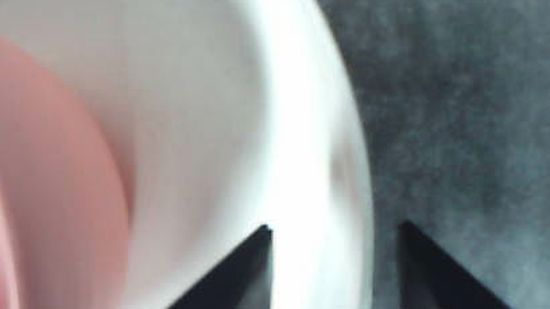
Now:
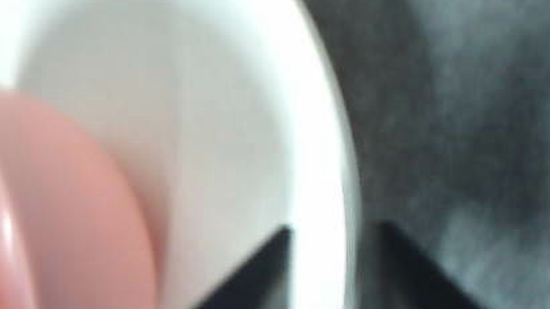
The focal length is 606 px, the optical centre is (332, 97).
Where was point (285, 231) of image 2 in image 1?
on the gripper
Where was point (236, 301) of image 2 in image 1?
on the gripper
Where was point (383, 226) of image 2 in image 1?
on the gripper
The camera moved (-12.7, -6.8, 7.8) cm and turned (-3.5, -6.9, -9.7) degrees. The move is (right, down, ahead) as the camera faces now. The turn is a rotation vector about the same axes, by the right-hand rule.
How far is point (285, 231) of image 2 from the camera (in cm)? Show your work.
Same point in image 1: it moves with the camera, so can't triangulate
Depth ≈ 11.8 cm
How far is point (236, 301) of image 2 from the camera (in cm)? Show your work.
Same point in image 1: it moves with the camera, so can't triangulate
Depth ≈ 9.0 cm
